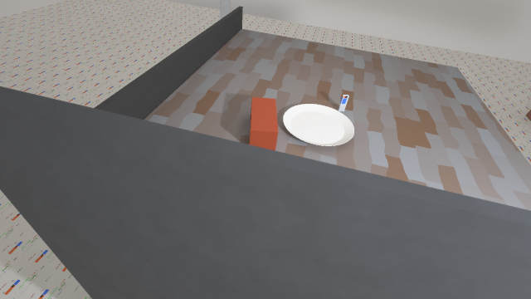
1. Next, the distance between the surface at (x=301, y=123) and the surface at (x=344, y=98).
0.18 m
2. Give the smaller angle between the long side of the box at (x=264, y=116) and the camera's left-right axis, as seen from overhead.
89°
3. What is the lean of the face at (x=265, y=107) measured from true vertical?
90°
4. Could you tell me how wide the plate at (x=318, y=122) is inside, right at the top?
0.22 m
